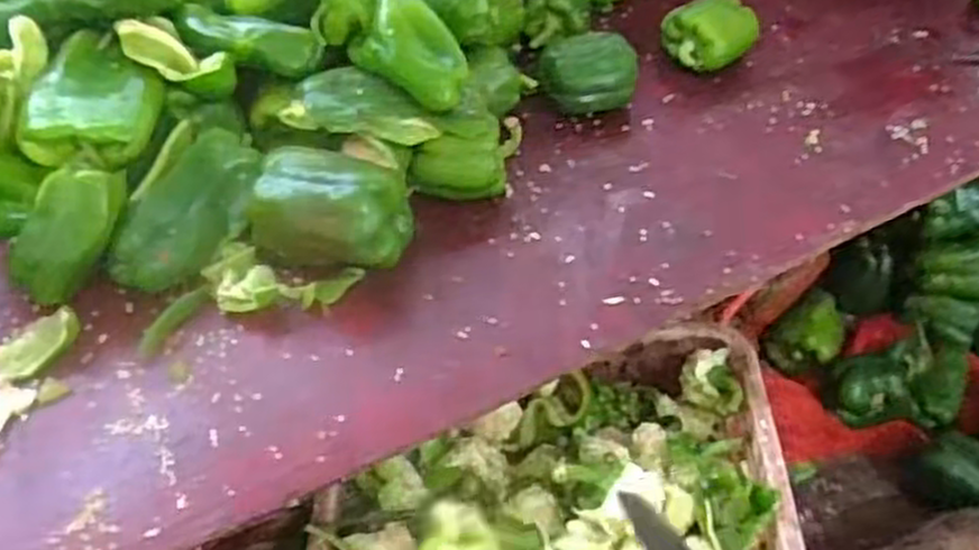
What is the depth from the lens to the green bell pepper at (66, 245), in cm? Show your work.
Edge pixels: (104, 170), (32, 300)
Physical size parallel to the image plane ≈ 11.2 cm
Apparent size = √((104 - 32)² + (300 - 170)²) = 149 px
Focal length ≈ 880 px
Distance from the camera = focal length × physical size / apparent size = 880 × 11.2 / 149 = 66.1 cm
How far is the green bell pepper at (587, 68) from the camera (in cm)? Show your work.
Edge pixels: (535, 72), (638, 72)
Physical size parallel to the image plane ≈ 10.1 cm
Apparent size = 638 - 535 = 103 px
Distance from the camera = focal length × physical size / apparent size = 880 × 10.1 / 103 = 86.3 cm
